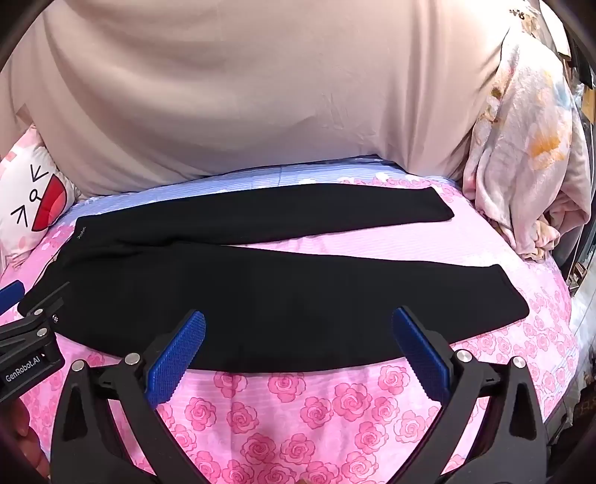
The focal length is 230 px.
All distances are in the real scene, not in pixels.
Prompt: Please estimate how far the spot at (476, 134) lies from the spot at (356, 110).
Response: Approximately 32.2 cm.

Prompt: Work out how far the spot at (356, 110) is from the camera's viewpoint.
Response: Approximately 41.2 cm.

Prompt: How do the spot at (476, 134) and the spot at (254, 416) compare, which is closer to the camera?
Response: The spot at (254, 416).

Prompt: Please identify which of the spot at (406, 165) and the spot at (486, 222) is nearest the camera.
Response: The spot at (486, 222).

Prompt: Tell me how far into the scene the spot at (164, 360) sits, measured from the camera.
Response: Approximately 6.5 cm.

Prompt: What is the distance between the camera and the spot at (440, 118)?
Response: Approximately 41.3 cm.

Prompt: What is the Euclidean distance between the spot at (406, 165) and the spot at (486, 222)?
Response: Approximately 25.1 cm.

Prompt: I'd like to know the distance between the spot at (164, 360) and the spot at (254, 416).
Response: Approximately 14.1 cm.

